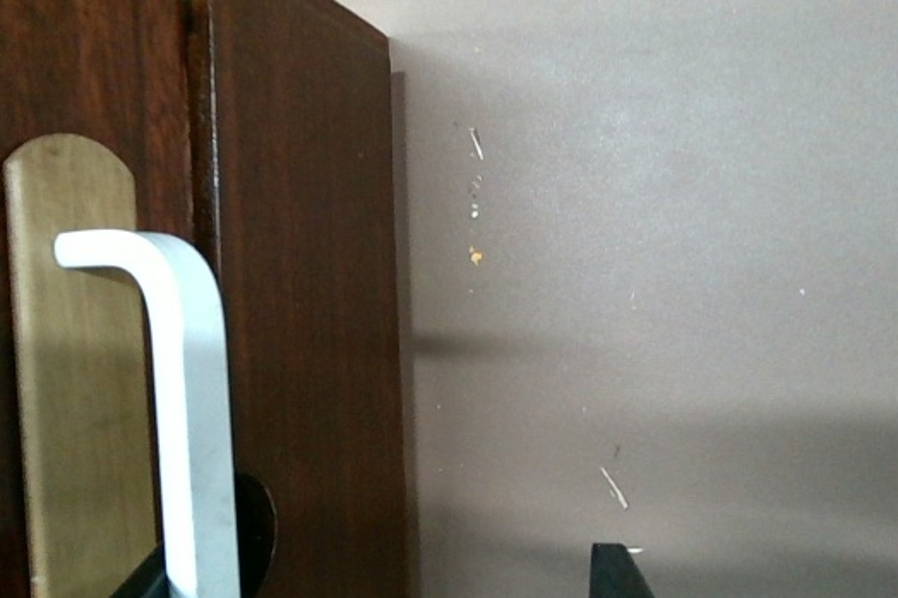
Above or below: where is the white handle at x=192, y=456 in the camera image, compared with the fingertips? Above.
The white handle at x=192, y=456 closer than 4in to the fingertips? Yes.
